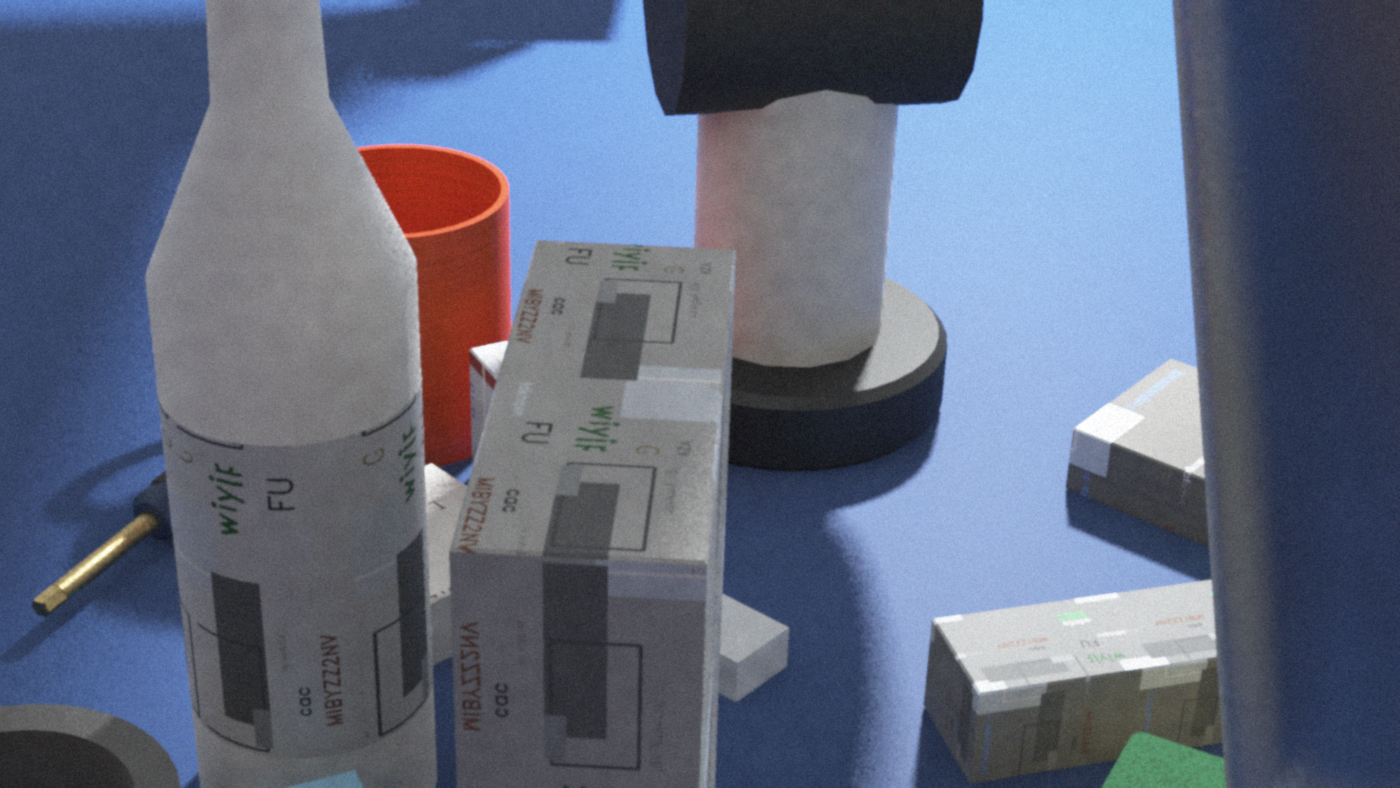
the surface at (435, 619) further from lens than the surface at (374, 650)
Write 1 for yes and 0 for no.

1

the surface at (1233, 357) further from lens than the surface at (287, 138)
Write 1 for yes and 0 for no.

0

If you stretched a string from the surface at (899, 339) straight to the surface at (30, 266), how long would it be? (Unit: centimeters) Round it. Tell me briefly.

The 3D distance between the surface at (899, 339) and the surface at (30, 266) comes to 42 centimetres.

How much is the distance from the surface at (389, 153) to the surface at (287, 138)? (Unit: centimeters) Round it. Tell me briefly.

Measured point to point, the surface at (389, 153) and the surface at (287, 138) are 33 centimetres apart.

